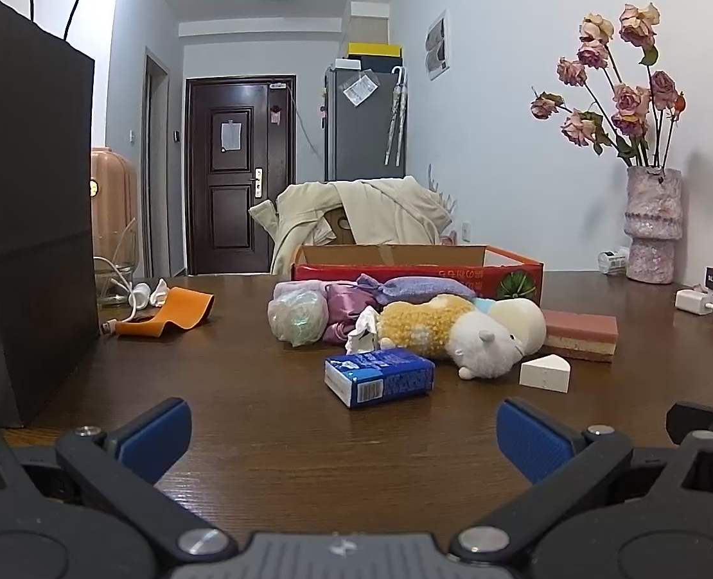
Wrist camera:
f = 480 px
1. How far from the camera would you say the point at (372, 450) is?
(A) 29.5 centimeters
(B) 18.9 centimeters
(A) 29.5 centimeters
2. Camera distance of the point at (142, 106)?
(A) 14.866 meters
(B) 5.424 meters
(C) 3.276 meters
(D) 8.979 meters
(C) 3.276 meters
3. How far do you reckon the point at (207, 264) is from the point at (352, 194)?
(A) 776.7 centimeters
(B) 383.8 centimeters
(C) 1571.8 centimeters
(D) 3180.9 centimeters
(B) 383.8 centimeters
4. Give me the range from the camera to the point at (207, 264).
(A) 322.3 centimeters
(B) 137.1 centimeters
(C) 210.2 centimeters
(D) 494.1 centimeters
(D) 494.1 centimeters
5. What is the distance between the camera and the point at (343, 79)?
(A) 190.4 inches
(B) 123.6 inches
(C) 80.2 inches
(B) 123.6 inches
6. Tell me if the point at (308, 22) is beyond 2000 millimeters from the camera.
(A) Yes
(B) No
(A) Yes
